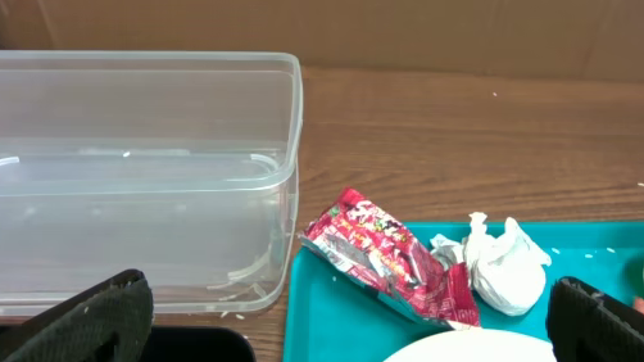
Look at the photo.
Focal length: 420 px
Measure the gap from the fingertips to the teal tray at column 345, row 331. Around 186 millimeters.
In this image, is the tissue at column 506, row 259 less than 400 millimeters from the tips of the fingers? Yep.
How far do the arm's fingertips sit from the red wrapper at column 368, row 245? Around 199 millimeters.
